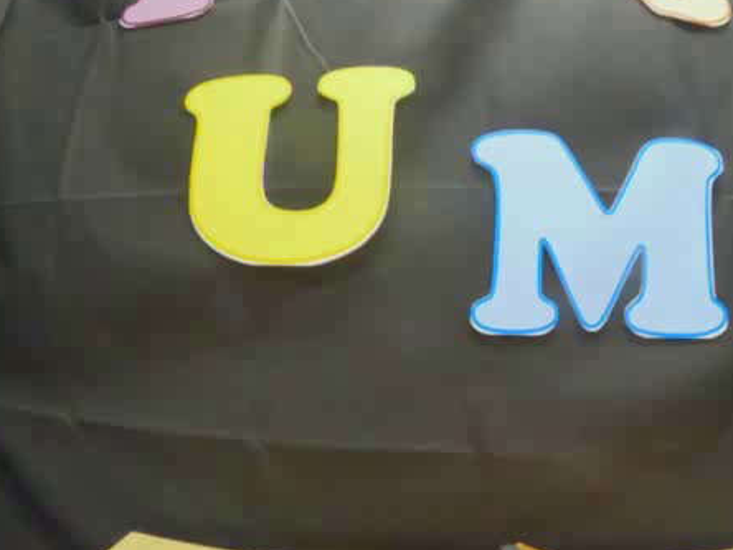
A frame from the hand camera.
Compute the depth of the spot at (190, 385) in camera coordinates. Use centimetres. 71.4 cm
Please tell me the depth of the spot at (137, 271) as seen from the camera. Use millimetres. 742 mm
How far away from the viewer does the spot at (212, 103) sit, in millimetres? 765 mm
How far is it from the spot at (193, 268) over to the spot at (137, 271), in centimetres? 9.4 cm
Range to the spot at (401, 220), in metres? 0.717 m
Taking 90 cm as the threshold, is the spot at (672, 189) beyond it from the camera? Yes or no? no
